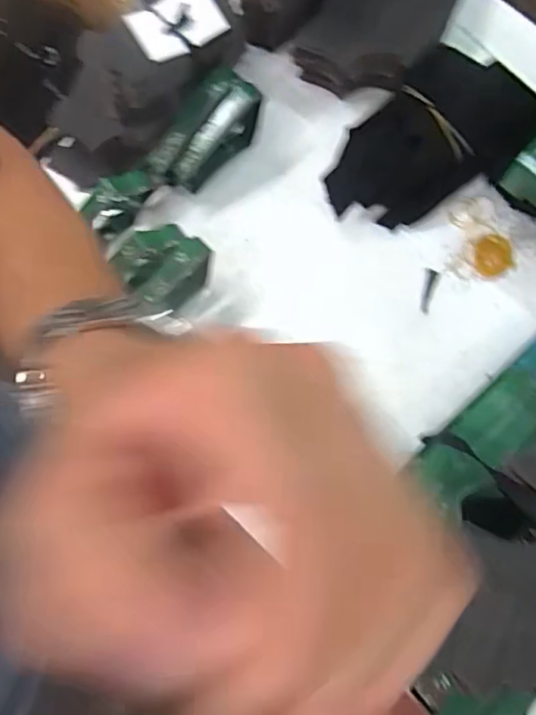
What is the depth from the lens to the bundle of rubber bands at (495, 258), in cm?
81.7
